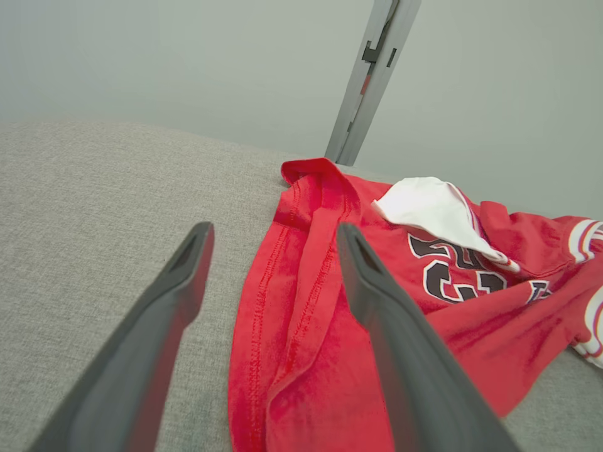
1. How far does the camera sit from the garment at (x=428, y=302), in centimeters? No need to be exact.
I'd estimate 23 cm.
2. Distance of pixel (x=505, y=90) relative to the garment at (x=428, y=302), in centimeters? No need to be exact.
They're about 65 cm apart.
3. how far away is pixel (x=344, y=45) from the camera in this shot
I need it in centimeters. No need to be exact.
Close to 59 cm.
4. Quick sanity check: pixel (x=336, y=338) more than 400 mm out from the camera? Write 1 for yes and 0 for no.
0
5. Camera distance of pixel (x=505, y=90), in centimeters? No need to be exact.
It's about 66 cm away.
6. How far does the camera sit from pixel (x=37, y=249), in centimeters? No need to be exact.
Pixel (x=37, y=249) sits about 19 cm away.
